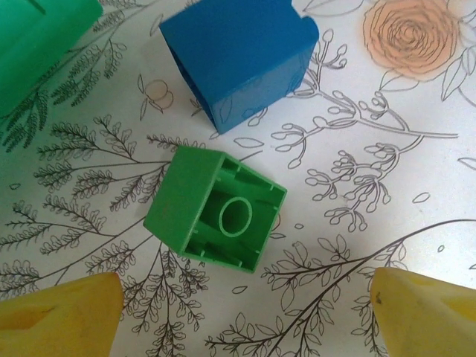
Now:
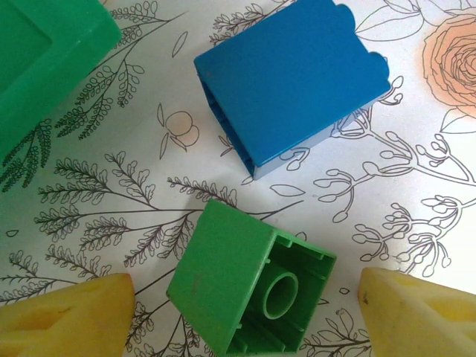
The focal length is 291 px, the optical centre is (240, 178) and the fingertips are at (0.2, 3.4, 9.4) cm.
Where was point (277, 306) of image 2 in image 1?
[233, 228]
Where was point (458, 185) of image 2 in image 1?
[395, 134]
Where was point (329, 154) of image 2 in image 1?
[284, 111]
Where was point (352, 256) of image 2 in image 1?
[305, 197]
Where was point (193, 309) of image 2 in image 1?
[161, 227]
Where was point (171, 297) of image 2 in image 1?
[146, 224]
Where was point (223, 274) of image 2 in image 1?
[184, 196]
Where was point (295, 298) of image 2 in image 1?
[250, 223]
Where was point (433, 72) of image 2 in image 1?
[372, 40]
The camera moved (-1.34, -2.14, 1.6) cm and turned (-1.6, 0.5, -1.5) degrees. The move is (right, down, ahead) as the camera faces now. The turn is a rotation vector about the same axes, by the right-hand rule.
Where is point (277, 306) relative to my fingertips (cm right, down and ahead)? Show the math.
In image 1: (233, 228)
Lens distortion: small
Without the rotation = (233, 228) rotated by (1.6, -0.5, 1.5) degrees = (229, 219)
Shift in y = 219 - 306 = -87 px
Pixels from centre = 219 - 178 = 41 px
Depth = (focal length × move down - pixels from centre × move ahead) / shift = (291 × (-2.14) - 41 × 1.6) / (-87) = (-622.74 - 65.6) / (-87) = -688.34 / (-87) = 7.9 cm
Right of the camera = (x - centre x) × depth / focal length = (277 - 240) × 7.9 / 291 = 1.0 cm
Down from the camera = (y - centre y) × depth / focal length = (306 - 178) × 7.9 / 291 = 3.5 cm
Offset = (right, down, depth) - fingertips = (1.0, 3.5, 7.9) - (0.2, 3.4, 9.4) = (0.8, 0.1, -1.5) cm
Between the fingers? yes
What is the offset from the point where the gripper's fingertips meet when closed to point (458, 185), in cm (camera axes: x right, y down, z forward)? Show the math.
In image 1: (395, 134)
Lens distortion: small
Without the rotation = (395, 134) rotated by (1.6, -0.5, 1.5) degrees = (394, 130)
Shift in x = 394 - 458 = -64 px
Pixels from centre = 394 - 240 = 154 px
Depth = (focal length × move right - pixels from centre × move ahead) / shift = (291 × (-1.34) - 154 × 1.6) / (-64) = (-389.94 - 246.4) / (-64) = -636.34 / (-64) = 9.9 cm
Right of the camera ≈ 7.6 cm
Down from the camera ≈ 0.2 cm
Offset = (right, down, depth) - fingertips = (7.6, 0.2, 9.9) - (0.2, 3.4, 9.4) = (7.4, -3.2, 0.5) cm
Between the fingers? no
